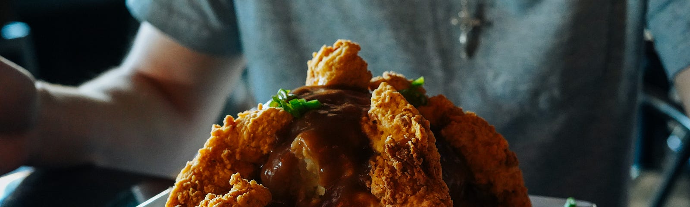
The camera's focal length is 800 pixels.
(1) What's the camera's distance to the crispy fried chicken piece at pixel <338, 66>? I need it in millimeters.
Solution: 432mm, roughly.
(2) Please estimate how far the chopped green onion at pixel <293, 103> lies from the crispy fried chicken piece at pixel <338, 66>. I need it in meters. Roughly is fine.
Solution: I get 0.04m.
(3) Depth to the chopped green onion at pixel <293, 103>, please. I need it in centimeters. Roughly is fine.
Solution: It's roughly 40cm from the lens.
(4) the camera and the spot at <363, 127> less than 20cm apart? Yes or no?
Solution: No.
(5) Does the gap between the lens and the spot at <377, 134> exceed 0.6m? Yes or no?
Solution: No.
